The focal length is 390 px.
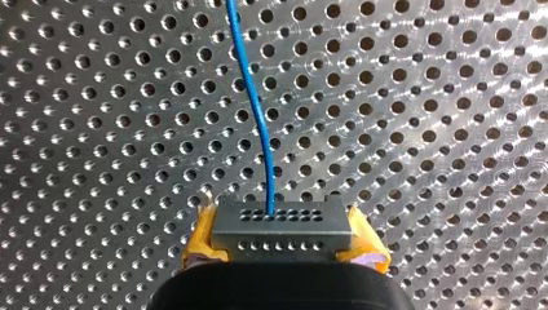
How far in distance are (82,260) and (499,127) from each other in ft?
1.018

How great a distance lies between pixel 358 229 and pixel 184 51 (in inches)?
6.77

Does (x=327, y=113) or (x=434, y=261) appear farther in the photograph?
(x=434, y=261)

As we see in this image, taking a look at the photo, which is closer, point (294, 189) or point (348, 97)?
point (348, 97)

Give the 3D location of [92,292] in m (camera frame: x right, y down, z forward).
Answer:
(-0.144, 0.100, 0.308)

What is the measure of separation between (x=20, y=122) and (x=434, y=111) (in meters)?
0.277

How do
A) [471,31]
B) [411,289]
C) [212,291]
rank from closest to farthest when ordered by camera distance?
[212,291]
[471,31]
[411,289]

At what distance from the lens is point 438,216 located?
0.270 metres

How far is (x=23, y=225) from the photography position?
0.962 feet

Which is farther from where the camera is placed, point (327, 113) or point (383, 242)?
point (383, 242)

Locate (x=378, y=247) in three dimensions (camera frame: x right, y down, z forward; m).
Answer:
(0.032, 0.026, 0.122)

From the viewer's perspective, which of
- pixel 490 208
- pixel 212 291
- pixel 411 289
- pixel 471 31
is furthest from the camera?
pixel 411 289

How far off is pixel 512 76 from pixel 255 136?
6.43 inches

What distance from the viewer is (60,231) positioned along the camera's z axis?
293 millimetres

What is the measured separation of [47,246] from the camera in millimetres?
297

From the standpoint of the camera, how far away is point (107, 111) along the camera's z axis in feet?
0.861

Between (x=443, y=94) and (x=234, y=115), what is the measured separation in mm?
133

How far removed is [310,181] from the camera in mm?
268

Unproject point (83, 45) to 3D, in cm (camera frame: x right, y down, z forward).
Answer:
(-12.2, -7.6, 24.9)

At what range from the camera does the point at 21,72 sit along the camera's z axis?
0.257 metres

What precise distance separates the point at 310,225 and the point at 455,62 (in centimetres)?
17.2

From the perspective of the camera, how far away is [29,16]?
9.65 inches

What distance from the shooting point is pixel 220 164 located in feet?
0.880
